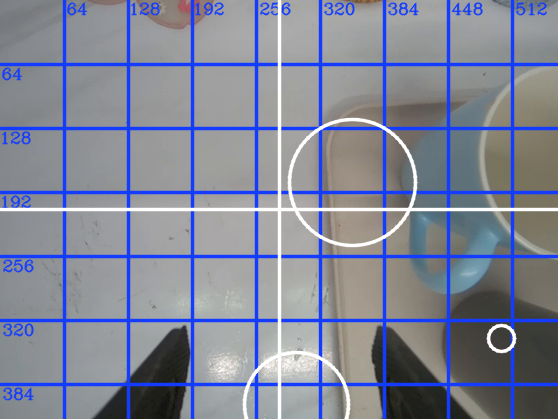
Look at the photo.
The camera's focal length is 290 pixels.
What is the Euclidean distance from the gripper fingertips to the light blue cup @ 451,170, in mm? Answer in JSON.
{"value_mm": 118}

